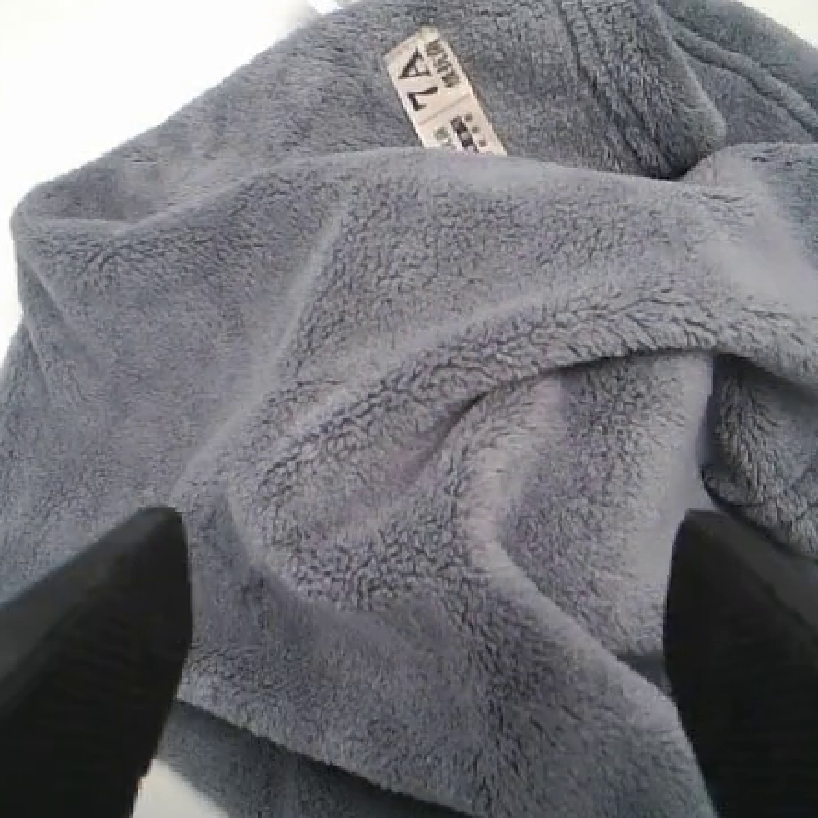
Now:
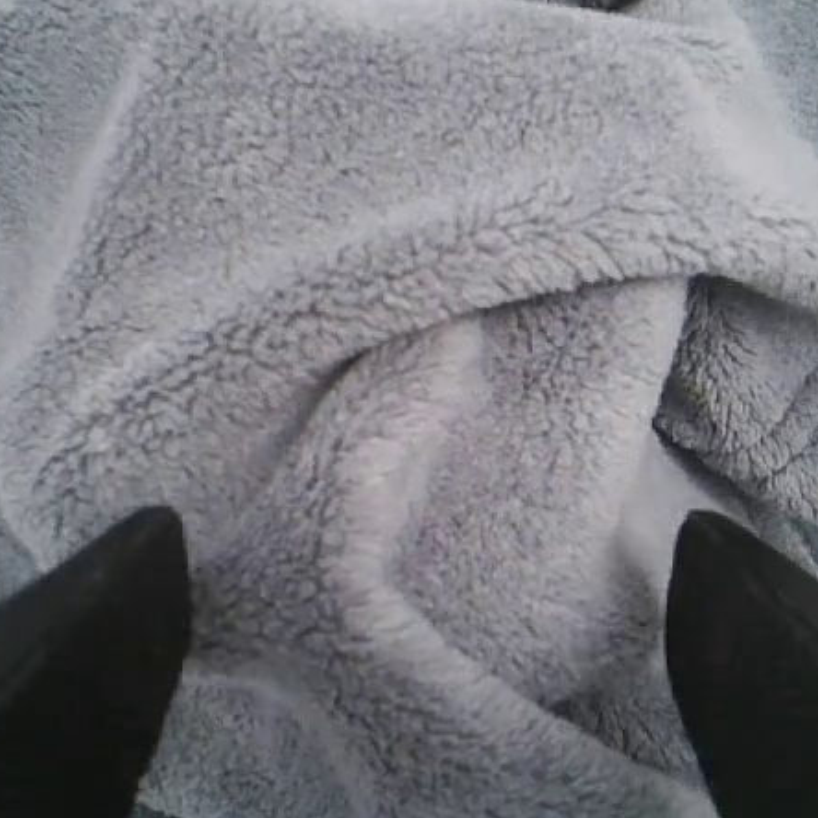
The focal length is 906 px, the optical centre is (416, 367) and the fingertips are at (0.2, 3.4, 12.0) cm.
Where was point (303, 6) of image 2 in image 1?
[447, 177]
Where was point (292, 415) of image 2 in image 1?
[432, 441]
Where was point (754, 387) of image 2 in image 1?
[778, 451]
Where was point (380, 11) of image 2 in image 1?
[498, 180]
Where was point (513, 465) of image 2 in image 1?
[581, 475]
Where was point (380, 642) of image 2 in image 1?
[494, 575]
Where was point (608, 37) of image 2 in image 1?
[651, 193]
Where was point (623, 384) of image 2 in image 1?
[659, 422]
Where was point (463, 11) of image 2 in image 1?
[553, 179]
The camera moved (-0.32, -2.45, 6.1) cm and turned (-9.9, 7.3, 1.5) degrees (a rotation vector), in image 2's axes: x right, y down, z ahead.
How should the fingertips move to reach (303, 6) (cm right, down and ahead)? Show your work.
Match in image 1: (447, 177)
Lens distortion: small
Corrected for the turn = (447, 177) rotated by (9.9, -7.3, -1.5) degrees = (322, 5)
Disparity in x = 322 − 303 = 19 px
Pixels from centre = 322 − 416 = -94 px
Depth = (focal length × move right − pixels from centre × move ahead) / disparity = (906 × (-0.32) − (-94) × 6.1) / 19 = (-289.92 − (-573.4)) / 19 = 283.48 / 19 = 14.9 cm
Right of the camera = (x − centre x) × depth / focal length = (303 − 416) × 14.9 / 906 = -1.9 cm
Down from the camera = (y − centre y) × depth / focal length = (6 − 367) × 14.9 / 906 = -5.9 cm
Offset = (right, down, depth) − fingertips = (-1.9, -5.9, 14.9) − (0.2, 3.4, 12.0) = (-2.1, -9.3, 2.9) cm
Would closing now pinch that exact spot? no
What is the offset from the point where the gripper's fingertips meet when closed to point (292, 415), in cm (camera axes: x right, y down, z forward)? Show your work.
Match in image 1: (432, 441)
Lens distortion: small
Corrected for the turn = (432, 441) rotated by (9.9, -7.3, -1.5) degrees = (316, 285)
Disparity in y = 285 − 415 = -130 px
Pixels from centre = 285 − 367 = -82 px
Depth = (focal length × move down − pixels from centre × move ahead) / disparity = (906 × (-2.45) − (-82) × 6.1) / (-130) = (-2219.7 − (-500.2)) / (-130) = -1719.5 / (-130) = 13.2 cm
Right of the camera = (x − centre x) × depth / focal length = (292 − 416) × 13.2 / 906 = -1.8 cm
Down from the camera = (y − centre y) × depth / focal length = (415 − 367) × 13.2 / 906 = 0.7 cm
Offset = (right, down, depth) − fingertips = (-1.8, 0.7, 13.2) − (0.2, 3.4, 12.0) = (-2.0, -2.7, 1.2) cm
Would closing now pinch that exact spot? no
